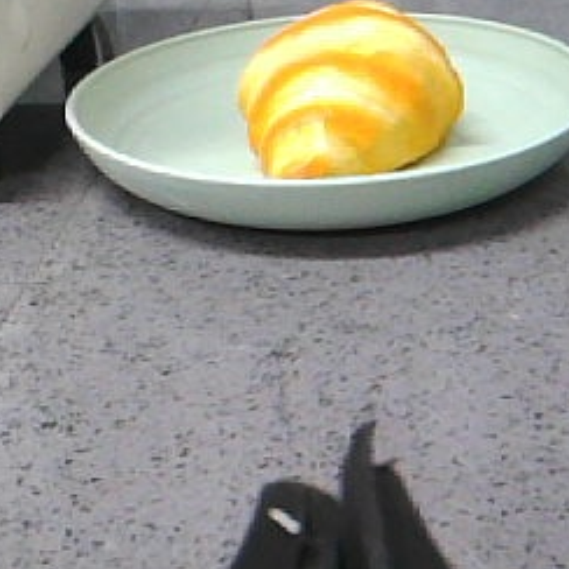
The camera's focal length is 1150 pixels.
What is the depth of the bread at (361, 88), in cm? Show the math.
Real span ~ 7.8 cm
Edge pixels: (245, 120), (454, 64)
Span in pixels = sqrt((454 - 245)**2 + (120 - 64)**2) = 216 px
Distance from the camera = focal length * real span / span in pixels = 1150 * 7.8 / 216 = 41.5 cm
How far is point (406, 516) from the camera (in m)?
0.10
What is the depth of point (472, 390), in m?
0.29
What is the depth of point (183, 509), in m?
0.25
